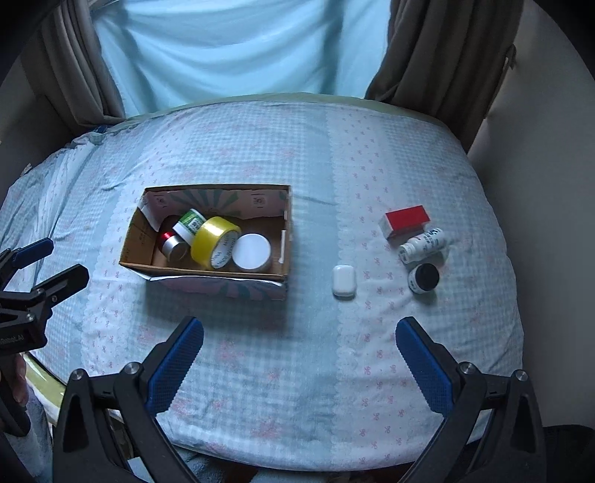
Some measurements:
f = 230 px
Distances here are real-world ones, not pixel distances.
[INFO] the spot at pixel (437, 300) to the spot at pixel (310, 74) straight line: 96 centimeters
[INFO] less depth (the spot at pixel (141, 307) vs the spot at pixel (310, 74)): The spot at pixel (141, 307)
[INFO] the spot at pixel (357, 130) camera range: 57 centimeters
